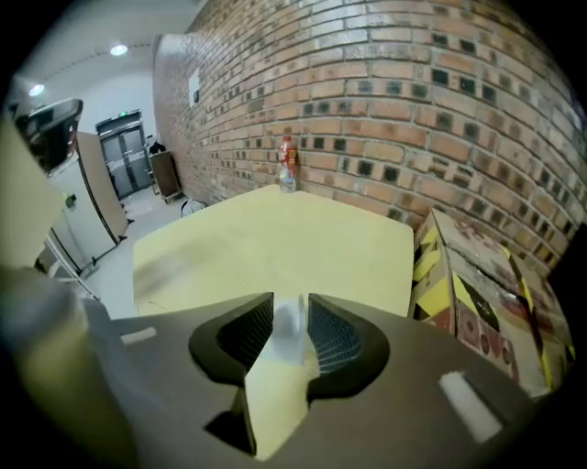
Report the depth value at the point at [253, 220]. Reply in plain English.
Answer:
Relative to the camera, the point at [253, 220] sits at a depth of 14.5 inches.
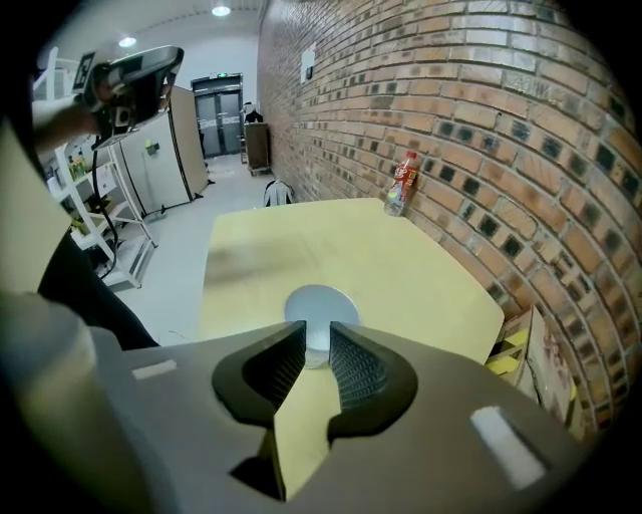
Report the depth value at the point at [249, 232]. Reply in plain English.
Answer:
Relative to the camera, the point at [249, 232] sits at a depth of 13.5 inches.
